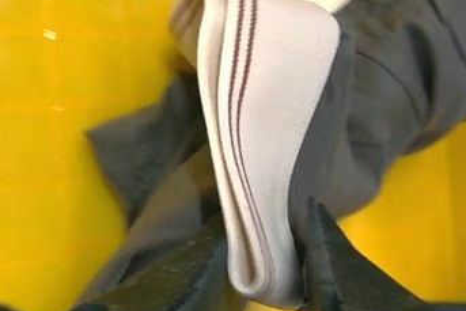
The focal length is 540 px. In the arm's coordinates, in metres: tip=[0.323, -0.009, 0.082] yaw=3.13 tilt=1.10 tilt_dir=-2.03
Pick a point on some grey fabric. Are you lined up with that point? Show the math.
Grey fabric: pixel (391, 84)
Going straight down, the gripper lands at: (273, 215)
Gap right in the picture ≈ 0.083 m
Gap up in the picture ≈ 0.050 m
Picture right, in the arm's axes = (cos(yaw), sin(yaw)) = (cos(3.13), sin(3.13)) = (-1.000, 0.012)
Picture up, in the arm's axes = (-sin(yaw), cos(yaw)) = (-0.012, -1.000)
Move = gap right × picture right + gap up × picture up = 0.083 × (-1.000, 0.012) + 0.050 × (-0.012, -1.000) = (-0.084, -0.049) m
New position = tip + move = (0.323, -0.009) + (-0.084, -0.049) = (0.239, -0.058) m
Distance to move = √((-0.084)² + (-0.049)²) = 0.097 m
Lined up (within 0.02 m)? 0.097 ≥ 0.02, so no
